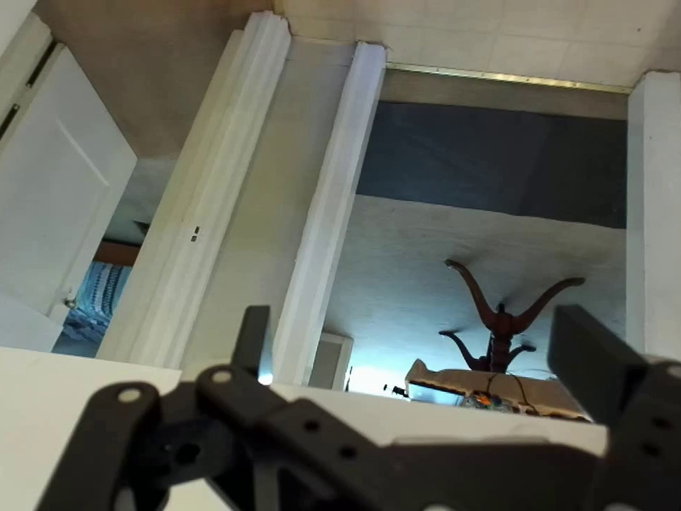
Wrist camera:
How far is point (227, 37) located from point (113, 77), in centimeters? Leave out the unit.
68.0

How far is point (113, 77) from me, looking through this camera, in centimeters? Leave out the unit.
227.8

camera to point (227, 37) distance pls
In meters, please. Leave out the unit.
1.935

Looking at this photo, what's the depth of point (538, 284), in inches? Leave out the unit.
125.5

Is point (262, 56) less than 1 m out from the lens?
no

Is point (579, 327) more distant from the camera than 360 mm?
no

